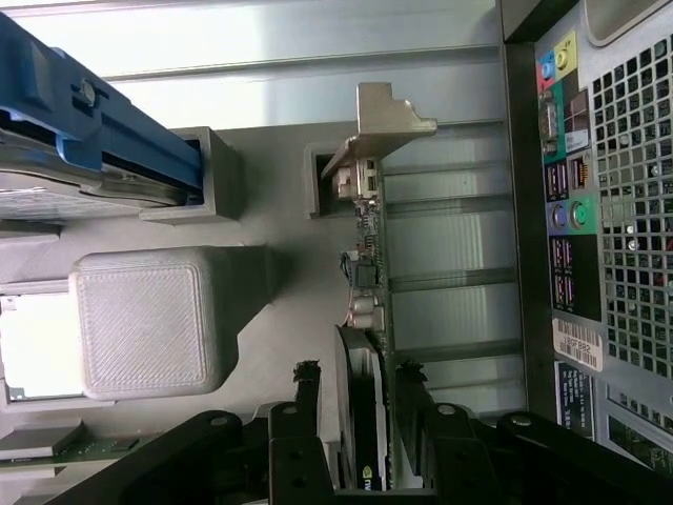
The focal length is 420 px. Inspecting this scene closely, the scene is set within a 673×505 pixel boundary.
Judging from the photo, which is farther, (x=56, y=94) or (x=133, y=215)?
(x=133, y=215)

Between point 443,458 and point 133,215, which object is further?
point 133,215

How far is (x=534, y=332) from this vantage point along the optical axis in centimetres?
21.0

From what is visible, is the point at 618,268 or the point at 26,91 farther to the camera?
the point at 618,268

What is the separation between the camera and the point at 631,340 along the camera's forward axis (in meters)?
0.156

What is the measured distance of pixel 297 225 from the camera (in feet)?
0.715

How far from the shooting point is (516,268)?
0.728 feet

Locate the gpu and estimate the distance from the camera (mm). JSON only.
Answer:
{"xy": [369, 305], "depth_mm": 150}

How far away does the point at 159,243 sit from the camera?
0.217 metres

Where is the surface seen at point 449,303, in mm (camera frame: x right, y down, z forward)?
(62, 25, 226)

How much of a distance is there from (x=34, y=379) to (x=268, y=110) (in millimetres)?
181

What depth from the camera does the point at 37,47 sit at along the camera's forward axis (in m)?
0.074

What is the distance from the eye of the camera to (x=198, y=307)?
0.077 meters

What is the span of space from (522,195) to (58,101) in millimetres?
194

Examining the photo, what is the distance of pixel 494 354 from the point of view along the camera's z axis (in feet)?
0.743

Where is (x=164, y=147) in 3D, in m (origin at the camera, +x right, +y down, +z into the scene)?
(-0.057, -0.037, 0.138)

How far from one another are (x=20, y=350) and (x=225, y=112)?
159 mm

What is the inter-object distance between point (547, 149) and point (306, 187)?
0.117 meters
